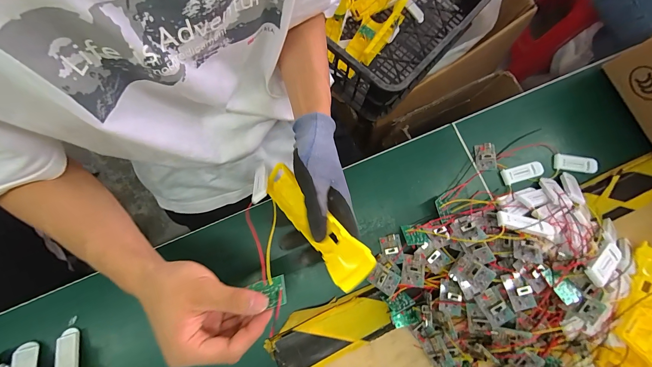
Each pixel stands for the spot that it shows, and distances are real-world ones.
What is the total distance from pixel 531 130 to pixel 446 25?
413 millimetres

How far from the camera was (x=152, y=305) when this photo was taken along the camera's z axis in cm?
24.6

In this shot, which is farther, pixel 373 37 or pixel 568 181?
pixel 373 37

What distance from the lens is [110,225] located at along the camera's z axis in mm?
301

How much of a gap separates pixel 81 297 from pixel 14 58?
293 mm

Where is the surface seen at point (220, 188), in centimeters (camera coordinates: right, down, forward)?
(-17.8, 0.8, 48.1)

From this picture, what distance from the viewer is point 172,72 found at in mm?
273

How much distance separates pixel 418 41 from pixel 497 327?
619mm

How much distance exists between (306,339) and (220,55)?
344mm

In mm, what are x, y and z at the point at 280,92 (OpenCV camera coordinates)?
(-70, -140, 436)

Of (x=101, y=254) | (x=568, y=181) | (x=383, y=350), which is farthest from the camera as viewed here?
(x=568, y=181)

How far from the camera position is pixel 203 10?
251mm

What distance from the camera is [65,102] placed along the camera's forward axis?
0.230m

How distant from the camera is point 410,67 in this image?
65.2 cm

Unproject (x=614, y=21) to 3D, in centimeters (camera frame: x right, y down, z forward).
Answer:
(77.9, -43.7, 76.3)

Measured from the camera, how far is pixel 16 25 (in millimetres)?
182

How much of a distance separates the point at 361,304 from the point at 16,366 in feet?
1.280

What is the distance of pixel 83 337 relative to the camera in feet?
1.105

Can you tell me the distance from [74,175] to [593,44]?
1371 mm

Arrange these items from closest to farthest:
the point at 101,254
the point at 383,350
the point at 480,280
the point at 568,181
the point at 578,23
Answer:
the point at 101,254, the point at 480,280, the point at 383,350, the point at 568,181, the point at 578,23

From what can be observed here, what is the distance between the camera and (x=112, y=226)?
302 mm

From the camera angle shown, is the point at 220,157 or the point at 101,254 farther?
the point at 220,157

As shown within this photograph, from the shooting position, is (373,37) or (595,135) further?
(373,37)
